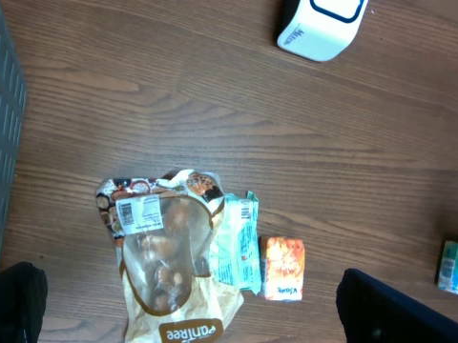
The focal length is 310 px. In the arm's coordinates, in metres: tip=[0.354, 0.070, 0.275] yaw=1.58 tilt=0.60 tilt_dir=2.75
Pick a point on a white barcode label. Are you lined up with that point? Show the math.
White barcode label: pixel (140, 217)
Going straight down, the gripper lands at: (128, 223)
Error right in the picture ≈ 0.013 m
Error up in the picture ≈ 0.007 m
Picture right, in the arm's axes = (cos(yaw), sin(yaw)) = (cos(1.58), sin(1.58)) = (-0.009, 1.000)
Picture up, in the arm's axes = (-sin(yaw), cos(yaw)) = (-1.000, -0.009)
Move = error right · picture right + error up · picture up = 0.013 · (-0.009, 1.000) + 0.007 · (-1.000, -0.009) = (-0.007, 0.013) m
Goal = tip + move = (0.354, 0.070) + (-0.007, 0.013) = (0.347, 0.083) m
Length of the move = √((-0.007)² + 0.013²) = 0.015 m
Lined up (within 0.02 m)? 0.015 < 0.02, so yes
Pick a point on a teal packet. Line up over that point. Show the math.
Teal packet: pixel (233, 251)
Going straight down, the gripper lands at: (128, 223)
Error right in the picture ≈ 0.126 m
Error up in the picture ≈ -0.034 m
Picture right, in the arm's axes = (cos(yaw), sin(yaw)) = (cos(1.58), sin(1.58)) = (-0.009, 1.000)
Picture up, in the arm's axes = (-sin(yaw), cos(yaw)) = (-1.000, -0.009)
Move = error right · picture right + error up · picture up = 0.126 · (-0.009, 1.000) + (-0.034) · (-1.000, -0.009) = (0.033, 0.126) m
Goal = tip + move = (0.354, 0.070) + (0.033, 0.126) = (0.387, 0.196) m
Length of the move = √(0.033² + 0.126²) = 0.130 m
Lined up before the move (within 0.02 m)? 0.130 ≥ 0.02, so no
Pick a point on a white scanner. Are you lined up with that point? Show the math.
White scanner: pixel (320, 24)
Going straight down, the gripper lands at: (128, 223)
Error right in the picture ≈ 0.224 m
Error up in the picture ≈ 0.246 m
Picture right, in the arm's axes = (cos(yaw), sin(yaw)) = (cos(1.58), sin(1.58)) = (-0.009, 1.000)
Picture up, in the arm's axes = (-sin(yaw), cos(yaw)) = (-1.000, -0.009)
Move = error right · picture right + error up · picture up = 0.224 · (-0.009, 1.000) + 0.246 · (-1.000, -0.009) = (-0.248, 0.222) m
Goal = tip + move = (0.354, 0.070) + (-0.248, 0.222) = (0.106, 0.292) m
Length of the move = √((-0.248)² + 0.222²) = 0.333 m
Lined up (within 0.02 m)? 0.333 ≥ 0.02, so no
